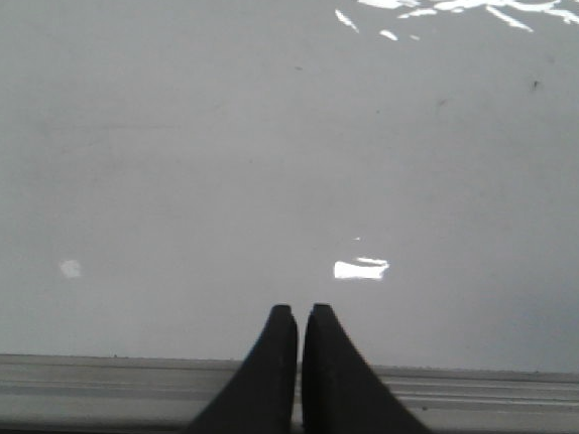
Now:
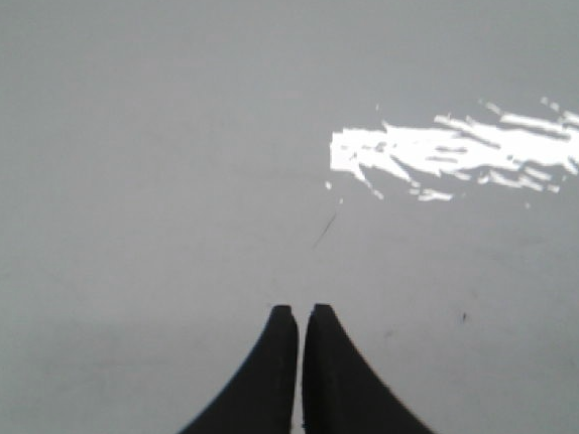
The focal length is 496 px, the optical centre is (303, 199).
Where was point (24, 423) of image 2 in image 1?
[26, 194]
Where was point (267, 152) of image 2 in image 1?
out of view
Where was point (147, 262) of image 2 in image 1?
[150, 18]
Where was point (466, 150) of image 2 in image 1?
out of view
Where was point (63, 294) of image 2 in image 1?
[52, 53]
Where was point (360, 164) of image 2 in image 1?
out of view
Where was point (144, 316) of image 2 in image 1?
[151, 83]
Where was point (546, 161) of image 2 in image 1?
out of view
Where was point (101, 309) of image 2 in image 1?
[99, 73]
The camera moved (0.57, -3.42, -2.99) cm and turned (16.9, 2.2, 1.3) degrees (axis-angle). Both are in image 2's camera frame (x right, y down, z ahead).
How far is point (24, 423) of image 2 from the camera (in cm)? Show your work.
Same point in image 1: (26, 194)
Lens distortion: small
Corrected for the turn = (26, 194) rotated by (-16.9, -2.2, -1.3) degrees = (-11, 353)
Shift in y = 353 − 423 = -70 px
Pixels from centre = 353 − 199 = 154 px
Depth = (focal length × move down − pixels from centre × move ahead) ÷ shift = (496 × (-3.42) − 154 × (-2.99)) ÷ (-70) = (-1696.32 − (-460.46)) ÷ (-70) = -1235.86 ÷ (-70) = 17.7 cm
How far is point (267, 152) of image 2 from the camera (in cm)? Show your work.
Same point in image 1: out of view, so can't triangulate
Depth ≈ 22.5 cm
